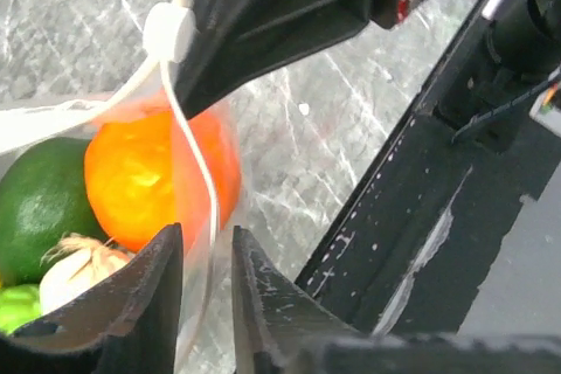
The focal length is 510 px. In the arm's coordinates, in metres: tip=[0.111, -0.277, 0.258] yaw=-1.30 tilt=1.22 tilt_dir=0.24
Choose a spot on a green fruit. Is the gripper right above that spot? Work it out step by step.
Green fruit: at (33, 202)
Where the gripper would land: (195, 306)
Offset right in the picture ~ -0.083 m
Offset up in the picture ~ 0.034 m
Picture right, in the arm's axes = (cos(yaw), sin(yaw)) = (cos(-1.30), sin(-1.30)) = (0.267, -0.964)
Picture up, in the arm's axes = (-sin(yaw), cos(yaw)) = (0.964, 0.267)
Move = offset right * picture right + offset up * picture up = -0.083 * (0.267, -0.964) + 0.034 * (0.964, 0.267) = (0.011, 0.089) m
New position = tip + move = (0.111, -0.277) + (0.011, 0.089) = (0.122, -0.188) m
Distance to move = sqrt(0.011**2 + 0.089**2) = 0.090 m
Lined up (within 0.02 m)? 0.090 >= 0.02, so no
